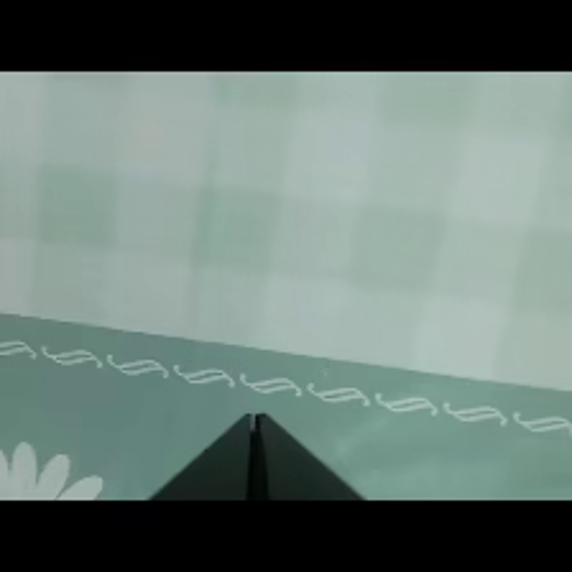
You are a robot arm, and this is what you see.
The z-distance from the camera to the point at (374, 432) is 31.5 cm.
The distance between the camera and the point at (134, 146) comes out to 28.6 cm.
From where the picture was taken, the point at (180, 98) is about 27.8 cm away.
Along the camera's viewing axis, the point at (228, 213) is 29.1 cm out.
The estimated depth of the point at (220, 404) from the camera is 31.7 cm.
